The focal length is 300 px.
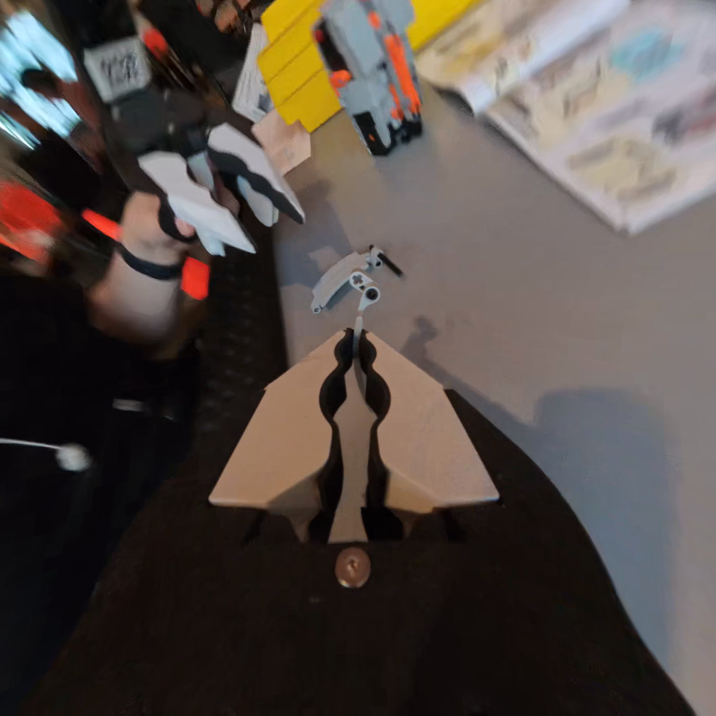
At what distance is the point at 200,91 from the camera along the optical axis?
4922 millimetres

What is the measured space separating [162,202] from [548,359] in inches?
10.62

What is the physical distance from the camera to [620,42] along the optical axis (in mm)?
210

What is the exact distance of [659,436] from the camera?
12.2 centimetres

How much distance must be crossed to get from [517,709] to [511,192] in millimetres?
253

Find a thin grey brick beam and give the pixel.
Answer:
(364, 306)

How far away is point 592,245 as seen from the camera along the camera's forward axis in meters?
0.168

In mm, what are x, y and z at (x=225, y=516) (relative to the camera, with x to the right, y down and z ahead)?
(-27, 32, 62)

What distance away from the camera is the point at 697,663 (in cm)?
9.5

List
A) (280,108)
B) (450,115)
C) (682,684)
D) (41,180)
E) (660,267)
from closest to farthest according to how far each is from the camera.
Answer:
(682,684), (660,267), (450,115), (280,108), (41,180)

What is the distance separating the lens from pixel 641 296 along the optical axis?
0.475 ft

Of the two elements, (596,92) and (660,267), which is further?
(596,92)

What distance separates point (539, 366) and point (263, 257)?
287 mm

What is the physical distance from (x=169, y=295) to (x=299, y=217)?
0.242 m

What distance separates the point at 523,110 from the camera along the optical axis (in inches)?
8.95

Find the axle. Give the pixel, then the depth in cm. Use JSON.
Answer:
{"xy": [389, 265], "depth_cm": 22.7}

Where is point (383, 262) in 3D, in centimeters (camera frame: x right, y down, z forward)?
(2.0, -7.7, 24.2)

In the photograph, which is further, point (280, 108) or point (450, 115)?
point (280, 108)

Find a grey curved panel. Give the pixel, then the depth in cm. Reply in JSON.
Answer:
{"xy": [333, 282], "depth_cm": 24.9}

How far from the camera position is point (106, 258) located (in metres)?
2.227
